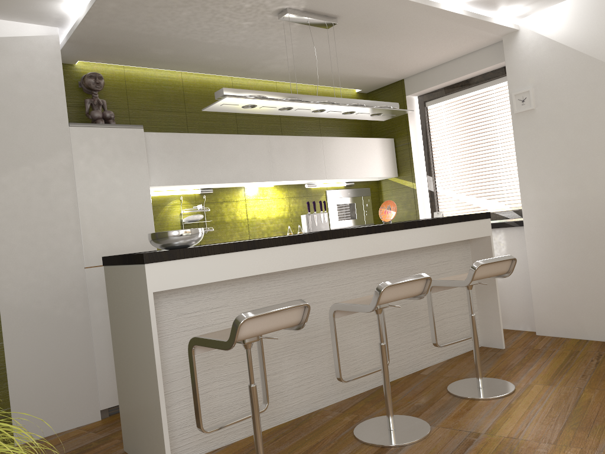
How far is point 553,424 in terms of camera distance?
2744mm

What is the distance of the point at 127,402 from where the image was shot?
293 centimetres

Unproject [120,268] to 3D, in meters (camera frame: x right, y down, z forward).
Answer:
(-0.98, 0.22, 2.83)

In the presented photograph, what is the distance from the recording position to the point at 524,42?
177 inches

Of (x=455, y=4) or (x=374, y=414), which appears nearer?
(x=374, y=414)

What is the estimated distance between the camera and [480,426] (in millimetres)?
2824

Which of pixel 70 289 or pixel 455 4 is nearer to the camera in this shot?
pixel 70 289

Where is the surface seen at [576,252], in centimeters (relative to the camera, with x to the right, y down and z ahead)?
(225, 21, 431)

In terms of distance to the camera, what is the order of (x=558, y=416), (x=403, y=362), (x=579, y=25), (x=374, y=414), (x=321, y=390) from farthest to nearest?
(x=579, y=25)
(x=403, y=362)
(x=321, y=390)
(x=374, y=414)
(x=558, y=416)

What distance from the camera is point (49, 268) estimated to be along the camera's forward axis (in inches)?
138

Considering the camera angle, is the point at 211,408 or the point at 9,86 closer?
the point at 211,408

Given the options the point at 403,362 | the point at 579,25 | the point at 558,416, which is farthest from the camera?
the point at 579,25

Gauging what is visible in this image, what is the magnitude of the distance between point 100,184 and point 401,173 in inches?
131

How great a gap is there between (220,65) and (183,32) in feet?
2.66

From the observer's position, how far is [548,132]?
441 centimetres

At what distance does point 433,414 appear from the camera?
3074 millimetres

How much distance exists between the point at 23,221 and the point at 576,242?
417cm

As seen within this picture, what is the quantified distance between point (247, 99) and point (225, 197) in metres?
1.82

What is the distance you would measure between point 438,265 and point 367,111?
1346 mm

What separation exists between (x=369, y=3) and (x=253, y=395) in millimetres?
2719

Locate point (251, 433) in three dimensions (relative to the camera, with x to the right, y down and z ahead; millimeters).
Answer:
(-295, 1206, 3061)

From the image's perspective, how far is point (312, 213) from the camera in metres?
5.52

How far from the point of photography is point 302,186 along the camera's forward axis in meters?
5.47
